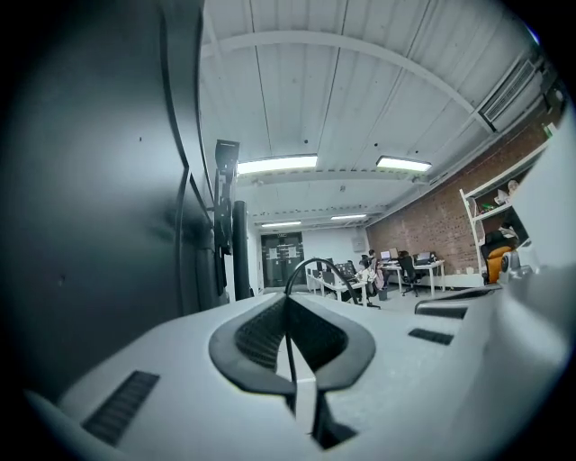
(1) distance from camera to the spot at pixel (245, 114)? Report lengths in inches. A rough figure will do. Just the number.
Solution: 50
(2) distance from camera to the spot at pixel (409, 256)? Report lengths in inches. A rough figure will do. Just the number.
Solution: 103
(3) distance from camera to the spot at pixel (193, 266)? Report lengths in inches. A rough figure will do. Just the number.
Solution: 10
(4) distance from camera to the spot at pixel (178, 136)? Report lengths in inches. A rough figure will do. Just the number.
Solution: 6
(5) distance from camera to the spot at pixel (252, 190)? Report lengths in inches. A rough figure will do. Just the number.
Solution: 115
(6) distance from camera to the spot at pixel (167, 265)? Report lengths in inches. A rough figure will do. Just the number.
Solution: 6
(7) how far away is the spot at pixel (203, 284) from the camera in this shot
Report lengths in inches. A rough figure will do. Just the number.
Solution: 11
